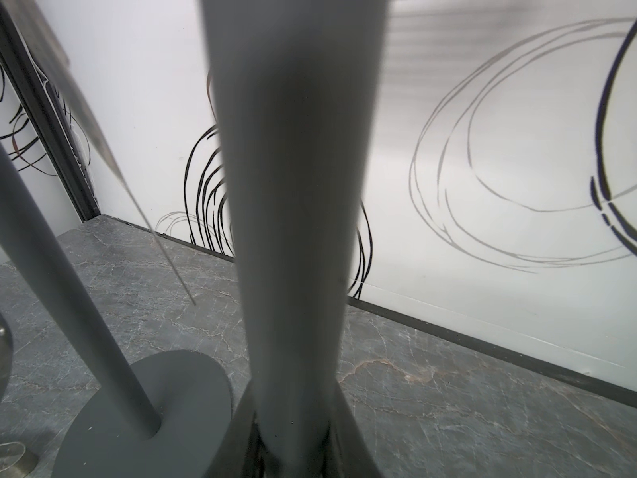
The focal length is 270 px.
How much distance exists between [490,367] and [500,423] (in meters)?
0.052

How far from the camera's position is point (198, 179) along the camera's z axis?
398 millimetres

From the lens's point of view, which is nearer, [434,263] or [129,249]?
[434,263]

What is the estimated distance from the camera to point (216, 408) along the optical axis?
0.234 metres

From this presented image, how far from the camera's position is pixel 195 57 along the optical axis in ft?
1.011

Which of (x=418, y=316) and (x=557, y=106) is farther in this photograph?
(x=418, y=316)

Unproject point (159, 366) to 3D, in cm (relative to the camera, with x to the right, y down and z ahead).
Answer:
(-16.5, 12.2, 26.0)

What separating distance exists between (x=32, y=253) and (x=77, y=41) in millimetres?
434

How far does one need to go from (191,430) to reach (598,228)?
38.3 cm

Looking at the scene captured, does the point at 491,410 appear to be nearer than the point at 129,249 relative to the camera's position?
Yes

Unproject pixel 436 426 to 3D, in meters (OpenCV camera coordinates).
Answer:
(0.100, 0.151, 0.243)

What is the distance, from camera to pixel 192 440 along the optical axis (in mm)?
214

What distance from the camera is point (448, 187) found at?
28.1 cm

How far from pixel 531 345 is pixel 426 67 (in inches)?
11.67

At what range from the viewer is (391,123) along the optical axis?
0.271 metres

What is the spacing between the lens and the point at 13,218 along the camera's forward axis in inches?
4.03

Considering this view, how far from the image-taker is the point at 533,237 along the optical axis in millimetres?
274

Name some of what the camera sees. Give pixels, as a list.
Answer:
- dark grey rack [289,207]
